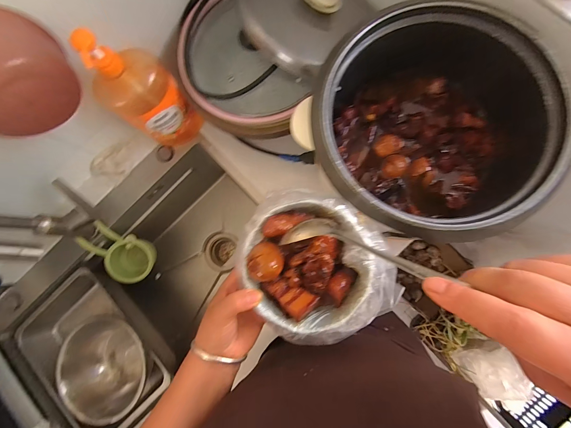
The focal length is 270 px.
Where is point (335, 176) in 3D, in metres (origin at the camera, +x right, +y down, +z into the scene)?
(0.059, -0.045, 0.318)

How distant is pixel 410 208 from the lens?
0.410m

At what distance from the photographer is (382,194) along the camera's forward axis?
0.423 meters

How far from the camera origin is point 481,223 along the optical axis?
296 millimetres

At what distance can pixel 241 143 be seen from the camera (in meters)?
0.588

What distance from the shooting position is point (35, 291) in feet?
2.076

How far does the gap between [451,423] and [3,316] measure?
81.6 cm

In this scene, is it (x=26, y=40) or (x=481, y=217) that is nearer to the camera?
(x=481, y=217)

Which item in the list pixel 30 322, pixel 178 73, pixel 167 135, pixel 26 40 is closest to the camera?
pixel 26 40

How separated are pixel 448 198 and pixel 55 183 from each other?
68.3 cm

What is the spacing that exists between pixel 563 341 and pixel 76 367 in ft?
2.682

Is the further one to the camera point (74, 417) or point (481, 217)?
point (74, 417)

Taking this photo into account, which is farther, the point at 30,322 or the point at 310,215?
the point at 30,322

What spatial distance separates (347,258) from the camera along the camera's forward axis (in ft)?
0.955

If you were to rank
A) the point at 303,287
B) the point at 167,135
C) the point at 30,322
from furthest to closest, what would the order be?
the point at 30,322
the point at 167,135
the point at 303,287

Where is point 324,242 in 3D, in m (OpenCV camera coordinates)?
(0.043, 0.032, 0.293)

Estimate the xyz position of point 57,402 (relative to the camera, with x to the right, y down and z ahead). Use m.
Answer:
(-0.490, 0.404, 0.572)

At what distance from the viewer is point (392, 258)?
19.8 cm

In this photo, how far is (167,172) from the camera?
62.1 cm

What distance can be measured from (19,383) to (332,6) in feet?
3.114

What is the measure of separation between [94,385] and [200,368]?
0.482 metres

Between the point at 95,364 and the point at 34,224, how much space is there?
363 mm

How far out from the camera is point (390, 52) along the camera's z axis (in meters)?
0.589
